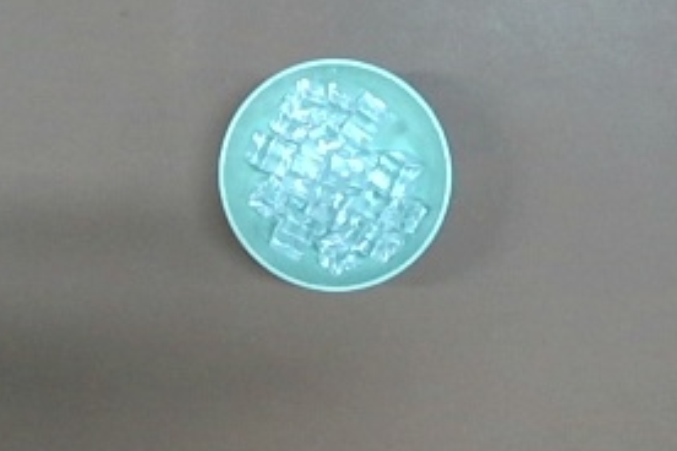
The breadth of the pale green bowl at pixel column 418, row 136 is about 0.137 m.
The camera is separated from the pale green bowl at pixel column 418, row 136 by 0.572 m.
